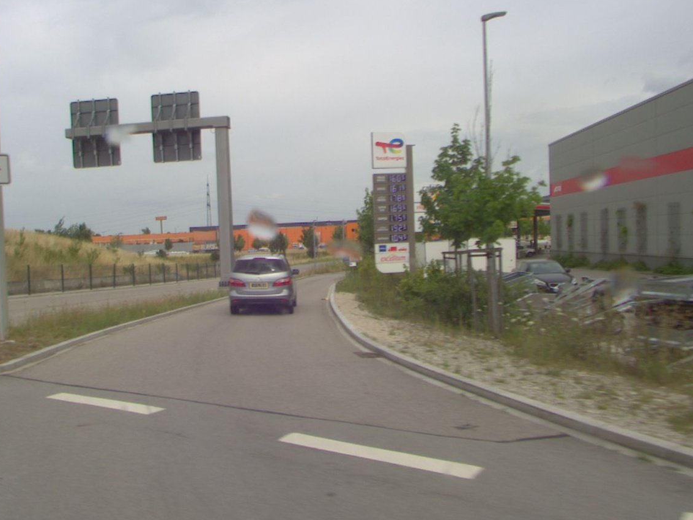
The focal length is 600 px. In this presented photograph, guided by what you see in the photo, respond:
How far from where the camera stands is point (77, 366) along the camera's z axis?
795cm

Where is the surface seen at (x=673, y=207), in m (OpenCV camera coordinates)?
(16.29, -2.56, 32.90)

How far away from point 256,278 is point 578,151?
3554 cm

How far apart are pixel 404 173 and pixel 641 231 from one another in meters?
18.4

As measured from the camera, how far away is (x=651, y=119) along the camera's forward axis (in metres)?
34.7

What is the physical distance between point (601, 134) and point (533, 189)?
30.5m

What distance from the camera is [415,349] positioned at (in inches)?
371

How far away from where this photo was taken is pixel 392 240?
24.1 m

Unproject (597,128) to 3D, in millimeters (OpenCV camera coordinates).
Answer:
(16046, -8234, 41566)

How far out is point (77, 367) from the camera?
7.78 m

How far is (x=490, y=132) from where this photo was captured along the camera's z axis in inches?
545

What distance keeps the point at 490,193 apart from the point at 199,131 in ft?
55.4

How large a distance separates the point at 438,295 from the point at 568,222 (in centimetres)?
3324

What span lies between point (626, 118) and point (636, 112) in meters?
1.18

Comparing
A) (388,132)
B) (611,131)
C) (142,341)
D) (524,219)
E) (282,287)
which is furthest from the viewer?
(611,131)

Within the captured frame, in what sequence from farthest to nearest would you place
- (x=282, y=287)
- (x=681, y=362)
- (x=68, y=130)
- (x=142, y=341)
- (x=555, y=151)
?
1. (x=555, y=151)
2. (x=68, y=130)
3. (x=282, y=287)
4. (x=142, y=341)
5. (x=681, y=362)

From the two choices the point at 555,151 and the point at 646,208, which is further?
the point at 555,151

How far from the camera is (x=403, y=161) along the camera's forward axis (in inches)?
951

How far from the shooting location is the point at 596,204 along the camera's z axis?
42.1 metres

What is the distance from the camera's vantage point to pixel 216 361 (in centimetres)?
842

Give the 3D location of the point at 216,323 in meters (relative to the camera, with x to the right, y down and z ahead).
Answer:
(-3.08, 1.44, 13.85)

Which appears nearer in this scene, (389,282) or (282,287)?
(282,287)

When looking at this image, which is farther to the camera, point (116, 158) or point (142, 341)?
point (116, 158)
